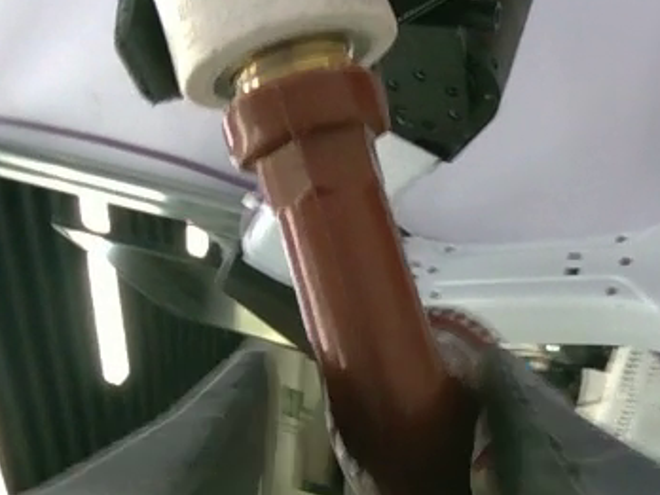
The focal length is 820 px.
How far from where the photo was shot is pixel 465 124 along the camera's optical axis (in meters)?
0.335

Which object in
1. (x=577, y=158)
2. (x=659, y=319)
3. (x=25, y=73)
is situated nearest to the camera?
(x=659, y=319)

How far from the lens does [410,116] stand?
0.344 m

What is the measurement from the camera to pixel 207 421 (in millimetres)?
106

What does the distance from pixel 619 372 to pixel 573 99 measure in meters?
0.411

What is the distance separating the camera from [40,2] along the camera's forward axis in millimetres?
845

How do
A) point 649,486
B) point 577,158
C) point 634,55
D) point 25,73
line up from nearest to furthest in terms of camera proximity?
point 649,486 → point 634,55 → point 577,158 → point 25,73

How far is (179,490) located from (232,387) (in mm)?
31

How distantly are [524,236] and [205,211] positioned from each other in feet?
1.134

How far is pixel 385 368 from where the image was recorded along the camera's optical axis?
12.2 centimetres

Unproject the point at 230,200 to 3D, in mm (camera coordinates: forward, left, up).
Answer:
(906, 107, 51)

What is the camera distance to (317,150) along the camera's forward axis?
126 mm

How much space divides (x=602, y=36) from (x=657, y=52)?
0.155ft

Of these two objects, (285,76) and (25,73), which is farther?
(25,73)

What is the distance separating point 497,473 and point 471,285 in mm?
355

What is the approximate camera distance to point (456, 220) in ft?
2.726

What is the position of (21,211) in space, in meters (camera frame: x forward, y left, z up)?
(3.126, 1.137, 0.131)

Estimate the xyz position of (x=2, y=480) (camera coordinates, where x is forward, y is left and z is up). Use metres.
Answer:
(3.262, 1.273, -0.915)

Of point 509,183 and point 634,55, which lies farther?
point 509,183

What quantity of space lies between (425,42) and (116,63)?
61.6 cm

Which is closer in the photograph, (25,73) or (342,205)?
(342,205)

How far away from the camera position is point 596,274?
435mm

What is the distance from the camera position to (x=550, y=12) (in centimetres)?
68.1
